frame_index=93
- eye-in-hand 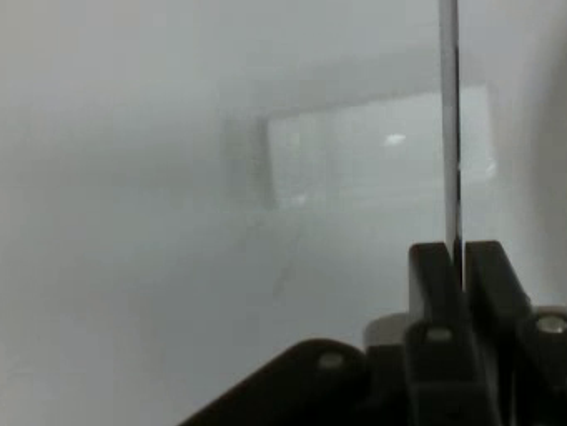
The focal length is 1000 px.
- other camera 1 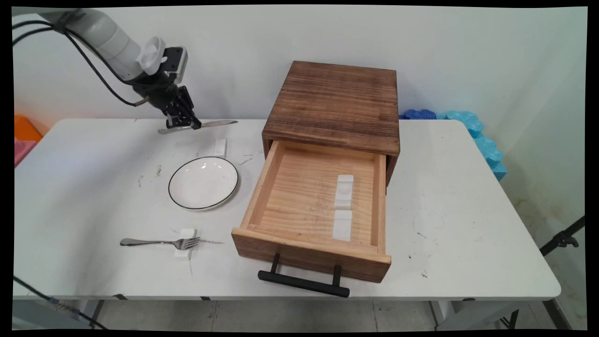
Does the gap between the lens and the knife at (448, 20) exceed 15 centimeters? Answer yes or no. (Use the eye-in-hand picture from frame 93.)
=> Yes
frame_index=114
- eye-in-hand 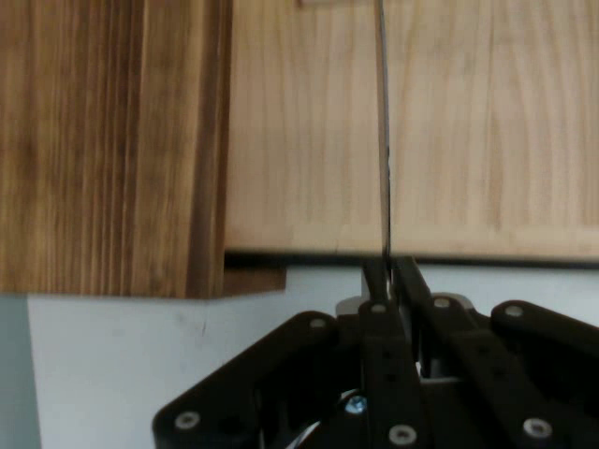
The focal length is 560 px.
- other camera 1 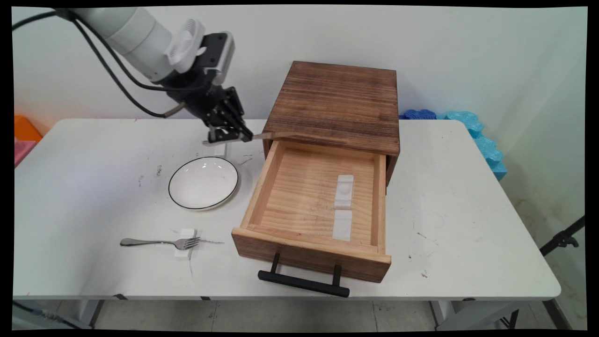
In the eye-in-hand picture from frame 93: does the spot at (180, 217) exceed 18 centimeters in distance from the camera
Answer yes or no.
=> Yes
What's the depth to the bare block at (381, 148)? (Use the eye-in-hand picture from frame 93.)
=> Somewhere near 33.2 centimeters.
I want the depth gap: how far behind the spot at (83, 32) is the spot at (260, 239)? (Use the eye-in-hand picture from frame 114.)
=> 8.4 centimeters more distance.
